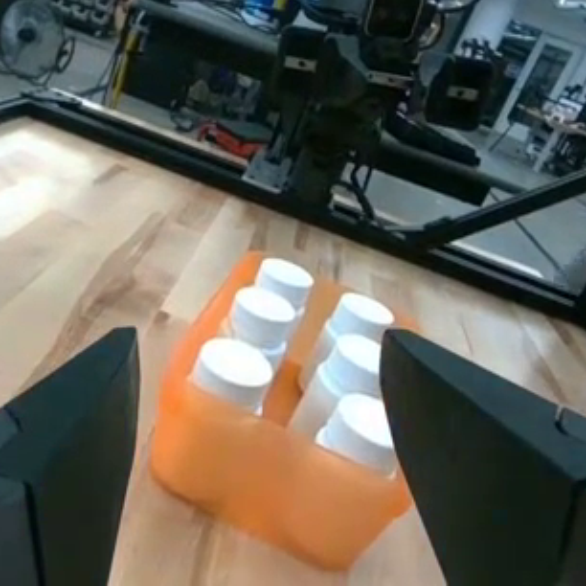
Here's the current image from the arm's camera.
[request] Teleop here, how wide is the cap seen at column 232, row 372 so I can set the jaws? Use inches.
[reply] 1.4 in
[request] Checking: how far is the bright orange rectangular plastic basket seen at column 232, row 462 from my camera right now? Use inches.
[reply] 11.2 in
